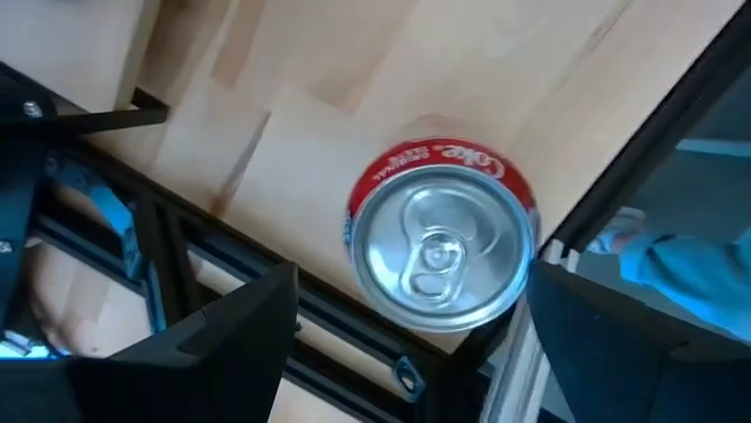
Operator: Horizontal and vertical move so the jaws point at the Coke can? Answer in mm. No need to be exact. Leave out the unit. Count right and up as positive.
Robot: 9, 14
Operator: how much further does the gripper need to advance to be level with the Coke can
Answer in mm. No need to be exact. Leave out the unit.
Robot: 10
